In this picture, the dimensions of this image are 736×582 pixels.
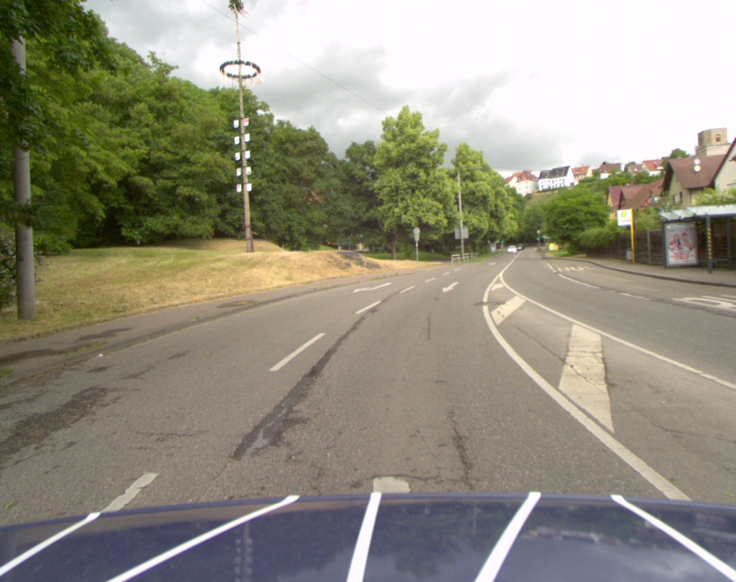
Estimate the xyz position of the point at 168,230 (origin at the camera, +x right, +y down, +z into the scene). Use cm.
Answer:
(-1765, -546, 4174)

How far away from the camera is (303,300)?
54.1 feet

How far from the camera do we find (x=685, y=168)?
47796 millimetres

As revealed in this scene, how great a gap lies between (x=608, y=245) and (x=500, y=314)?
3113 cm

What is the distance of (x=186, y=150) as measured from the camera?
37.1m

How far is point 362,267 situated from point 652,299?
62.6 feet

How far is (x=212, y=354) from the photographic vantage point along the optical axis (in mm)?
8257

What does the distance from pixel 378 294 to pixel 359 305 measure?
3475 mm

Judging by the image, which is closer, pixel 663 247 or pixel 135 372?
pixel 135 372

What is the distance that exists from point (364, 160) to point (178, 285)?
4770 cm

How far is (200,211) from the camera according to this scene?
41.8m

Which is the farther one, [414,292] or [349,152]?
[349,152]

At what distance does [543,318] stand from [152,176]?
123ft

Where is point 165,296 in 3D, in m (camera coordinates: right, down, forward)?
(-6.48, 0.15, 15.28)

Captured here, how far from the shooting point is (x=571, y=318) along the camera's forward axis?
10.9 m

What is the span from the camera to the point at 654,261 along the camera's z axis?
84.5ft

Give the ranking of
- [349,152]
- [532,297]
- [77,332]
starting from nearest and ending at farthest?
1. [77,332]
2. [532,297]
3. [349,152]

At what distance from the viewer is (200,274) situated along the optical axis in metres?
20.9

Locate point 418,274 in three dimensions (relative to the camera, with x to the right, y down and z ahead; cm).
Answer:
(326, -107, 3047)

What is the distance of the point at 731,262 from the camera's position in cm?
1908

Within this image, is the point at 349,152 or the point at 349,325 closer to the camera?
the point at 349,325

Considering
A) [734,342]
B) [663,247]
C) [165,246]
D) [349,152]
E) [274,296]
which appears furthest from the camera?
[349,152]

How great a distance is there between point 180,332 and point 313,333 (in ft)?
9.32
